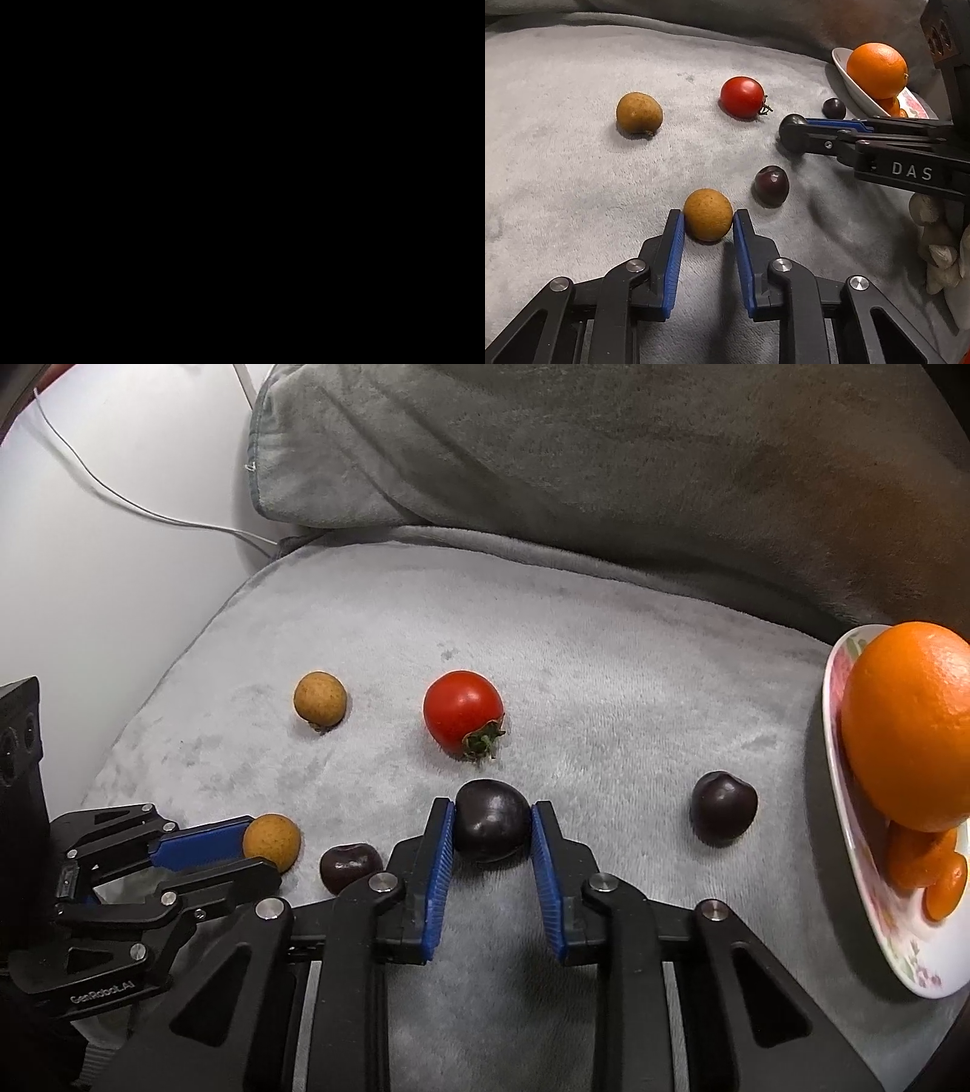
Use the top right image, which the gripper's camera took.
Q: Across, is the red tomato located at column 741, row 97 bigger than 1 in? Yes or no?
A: yes
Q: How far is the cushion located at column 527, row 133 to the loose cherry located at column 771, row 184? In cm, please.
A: approximately 15.6 cm
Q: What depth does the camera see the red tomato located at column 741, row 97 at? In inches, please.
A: approximately 7.1 in
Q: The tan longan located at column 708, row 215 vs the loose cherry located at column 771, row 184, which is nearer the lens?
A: the tan longan
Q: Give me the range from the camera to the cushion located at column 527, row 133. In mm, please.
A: approximately 134 mm
